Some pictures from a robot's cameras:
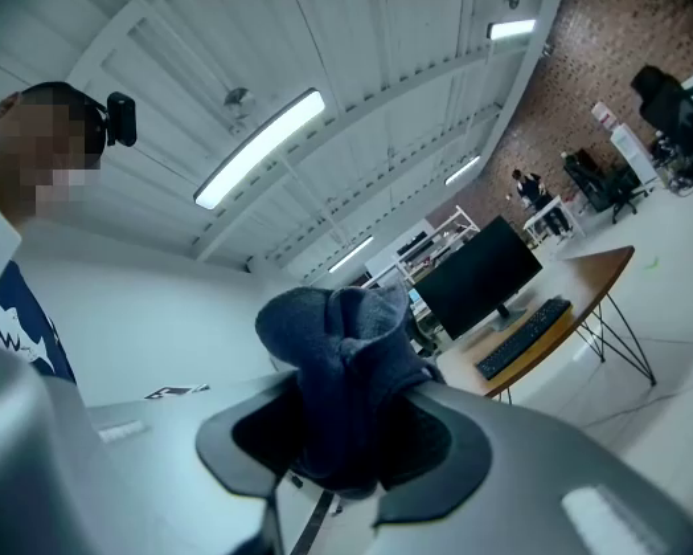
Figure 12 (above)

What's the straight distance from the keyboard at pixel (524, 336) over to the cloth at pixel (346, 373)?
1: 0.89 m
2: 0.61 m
1
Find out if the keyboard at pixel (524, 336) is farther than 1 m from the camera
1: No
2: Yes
1
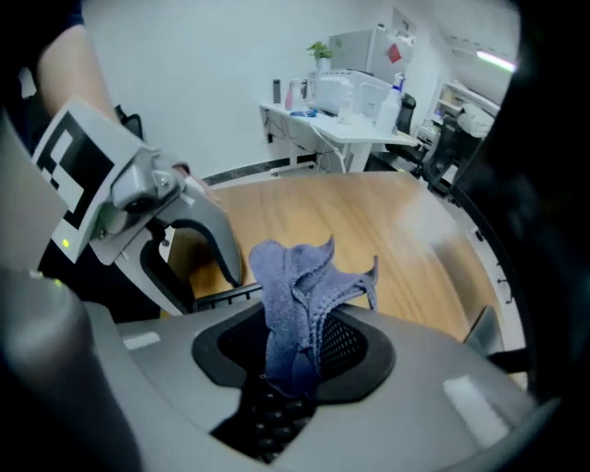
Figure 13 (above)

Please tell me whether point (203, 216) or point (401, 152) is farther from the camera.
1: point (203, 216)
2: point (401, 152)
2
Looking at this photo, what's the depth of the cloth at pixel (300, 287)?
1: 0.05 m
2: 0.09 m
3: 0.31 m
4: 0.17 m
2
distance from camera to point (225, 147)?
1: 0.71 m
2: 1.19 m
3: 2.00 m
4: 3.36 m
2
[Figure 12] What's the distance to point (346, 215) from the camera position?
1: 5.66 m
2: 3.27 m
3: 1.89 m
2
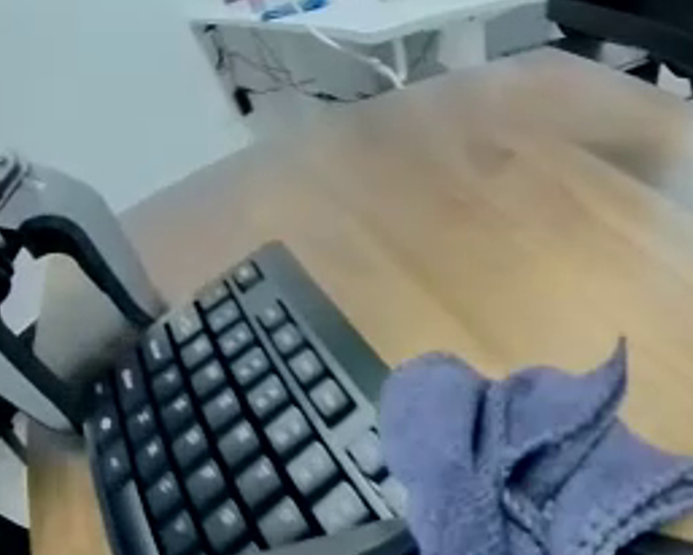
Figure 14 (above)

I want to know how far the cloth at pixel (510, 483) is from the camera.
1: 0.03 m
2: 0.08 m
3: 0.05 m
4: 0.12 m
2
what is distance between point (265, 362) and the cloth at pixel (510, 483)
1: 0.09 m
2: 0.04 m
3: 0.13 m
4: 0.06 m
3
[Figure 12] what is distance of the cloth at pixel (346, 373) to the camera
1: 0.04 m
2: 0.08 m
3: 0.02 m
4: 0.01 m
2
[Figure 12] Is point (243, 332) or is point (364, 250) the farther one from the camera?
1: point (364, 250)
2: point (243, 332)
1
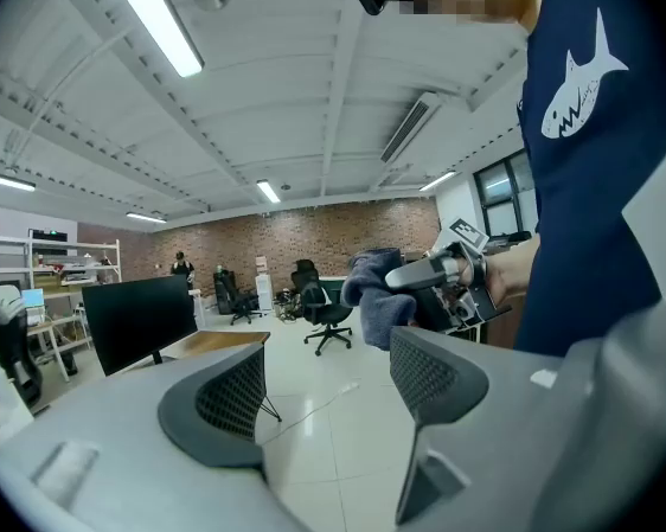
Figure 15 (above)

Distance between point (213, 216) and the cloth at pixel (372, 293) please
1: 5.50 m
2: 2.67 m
1
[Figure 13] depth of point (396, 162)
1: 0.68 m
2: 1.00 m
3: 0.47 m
2
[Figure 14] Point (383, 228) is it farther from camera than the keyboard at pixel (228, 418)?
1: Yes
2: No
1
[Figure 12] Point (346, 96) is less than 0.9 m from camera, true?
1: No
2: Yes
1
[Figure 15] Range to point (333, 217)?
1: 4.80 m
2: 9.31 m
1
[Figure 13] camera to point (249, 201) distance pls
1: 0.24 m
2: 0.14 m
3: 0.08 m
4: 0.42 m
1
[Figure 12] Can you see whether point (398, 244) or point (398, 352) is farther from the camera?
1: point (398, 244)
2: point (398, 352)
1
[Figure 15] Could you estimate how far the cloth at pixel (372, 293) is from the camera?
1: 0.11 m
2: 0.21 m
2
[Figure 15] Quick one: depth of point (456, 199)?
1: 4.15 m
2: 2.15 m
1
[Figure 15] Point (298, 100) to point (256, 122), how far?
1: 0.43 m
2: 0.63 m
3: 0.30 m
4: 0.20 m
2
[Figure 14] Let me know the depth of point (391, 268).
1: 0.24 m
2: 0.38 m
1
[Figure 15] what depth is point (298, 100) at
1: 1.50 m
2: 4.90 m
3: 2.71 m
1
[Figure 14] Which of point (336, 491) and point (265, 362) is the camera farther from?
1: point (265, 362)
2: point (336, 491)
1
